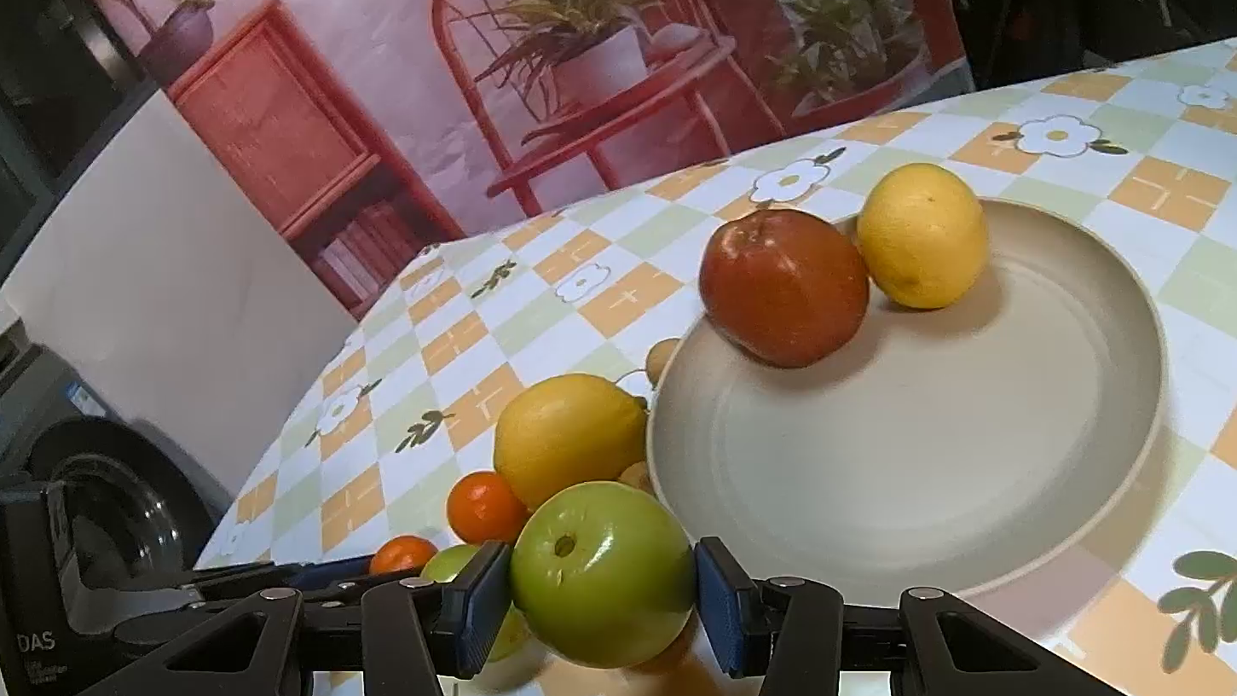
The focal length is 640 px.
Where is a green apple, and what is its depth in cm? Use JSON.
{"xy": [603, 574], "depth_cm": 12.2}
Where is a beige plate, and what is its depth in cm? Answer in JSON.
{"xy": [914, 491], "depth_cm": 18.9}
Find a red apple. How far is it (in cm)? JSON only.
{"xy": [783, 299], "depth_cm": 22.7}
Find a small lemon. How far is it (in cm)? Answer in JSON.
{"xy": [922, 248], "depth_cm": 20.8}
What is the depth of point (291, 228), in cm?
80.6
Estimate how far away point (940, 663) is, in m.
0.067
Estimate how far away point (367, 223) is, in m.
0.840
